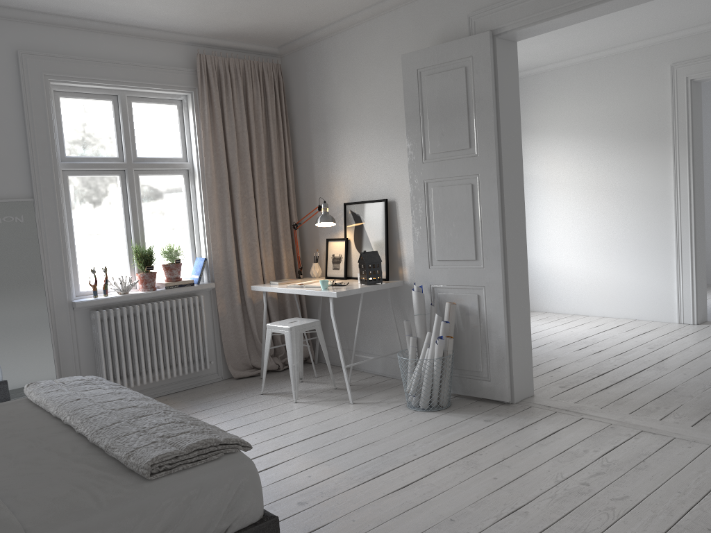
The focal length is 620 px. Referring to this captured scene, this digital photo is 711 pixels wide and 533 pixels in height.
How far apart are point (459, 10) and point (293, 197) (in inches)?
85.3

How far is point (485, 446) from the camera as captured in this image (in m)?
3.31

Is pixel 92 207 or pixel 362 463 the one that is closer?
pixel 362 463

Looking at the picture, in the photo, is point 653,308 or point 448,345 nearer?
point 448,345

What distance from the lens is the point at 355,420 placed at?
12.7 feet

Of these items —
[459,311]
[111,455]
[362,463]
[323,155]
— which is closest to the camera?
[111,455]

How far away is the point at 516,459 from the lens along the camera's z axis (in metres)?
3.12

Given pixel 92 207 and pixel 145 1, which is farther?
pixel 92 207

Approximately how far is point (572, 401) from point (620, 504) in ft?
4.60

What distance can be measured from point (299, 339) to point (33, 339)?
1850mm

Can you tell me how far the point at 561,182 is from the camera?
688cm

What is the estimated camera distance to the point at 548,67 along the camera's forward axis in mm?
6782

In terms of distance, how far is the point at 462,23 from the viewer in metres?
3.98

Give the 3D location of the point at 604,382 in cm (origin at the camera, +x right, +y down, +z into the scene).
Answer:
(175, 83, 432)

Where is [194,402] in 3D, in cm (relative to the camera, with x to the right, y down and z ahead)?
(-118, 101, 451)

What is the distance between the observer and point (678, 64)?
5829mm

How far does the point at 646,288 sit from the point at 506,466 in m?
4.01

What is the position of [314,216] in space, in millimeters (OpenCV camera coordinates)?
(-360, -414, 5367)

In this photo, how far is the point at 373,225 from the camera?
15.5ft

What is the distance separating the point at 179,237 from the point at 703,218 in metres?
4.93

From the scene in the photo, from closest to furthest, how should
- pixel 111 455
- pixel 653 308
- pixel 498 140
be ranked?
pixel 111 455
pixel 498 140
pixel 653 308

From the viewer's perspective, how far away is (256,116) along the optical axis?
5228 millimetres

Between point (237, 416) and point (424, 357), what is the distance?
131 centimetres
